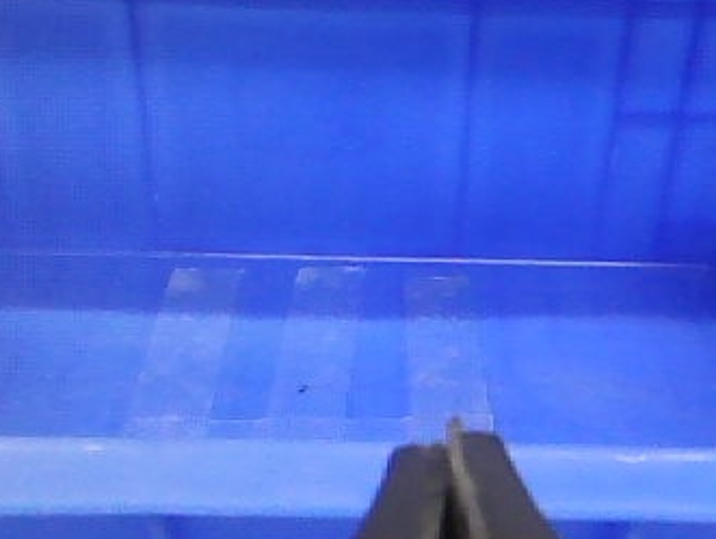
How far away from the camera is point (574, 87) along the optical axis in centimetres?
44.8

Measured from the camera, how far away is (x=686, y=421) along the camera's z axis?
0.408 meters

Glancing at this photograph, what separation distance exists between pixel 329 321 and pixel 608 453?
30.2cm

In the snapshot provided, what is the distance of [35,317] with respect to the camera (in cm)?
46.0

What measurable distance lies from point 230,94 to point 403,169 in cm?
8.2

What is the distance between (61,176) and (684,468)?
370 millimetres

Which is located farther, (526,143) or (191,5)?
(526,143)

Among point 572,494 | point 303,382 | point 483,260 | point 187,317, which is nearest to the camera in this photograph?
point 572,494

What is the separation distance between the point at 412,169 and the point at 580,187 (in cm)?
7.7

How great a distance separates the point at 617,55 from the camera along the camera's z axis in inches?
17.32

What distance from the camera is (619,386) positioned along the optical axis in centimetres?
42.5

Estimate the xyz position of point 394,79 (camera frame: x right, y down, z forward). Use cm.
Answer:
(1.6, -8.0, 44.7)

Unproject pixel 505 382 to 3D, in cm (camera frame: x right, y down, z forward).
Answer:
(5.9, 4.5, 42.7)

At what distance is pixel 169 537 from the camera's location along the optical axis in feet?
0.531

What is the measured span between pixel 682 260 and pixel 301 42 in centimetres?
20.5

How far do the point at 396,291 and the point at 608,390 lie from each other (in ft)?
0.349

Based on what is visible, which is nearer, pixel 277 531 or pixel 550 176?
pixel 277 531

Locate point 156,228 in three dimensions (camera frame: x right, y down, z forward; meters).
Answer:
(-0.091, -0.019, 0.490)

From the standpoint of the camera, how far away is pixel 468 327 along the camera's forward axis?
456 millimetres

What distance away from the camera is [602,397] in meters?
0.419

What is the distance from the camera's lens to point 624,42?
0.437 meters

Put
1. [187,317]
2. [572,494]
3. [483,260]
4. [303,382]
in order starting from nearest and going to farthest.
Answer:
[572,494], [303,382], [187,317], [483,260]
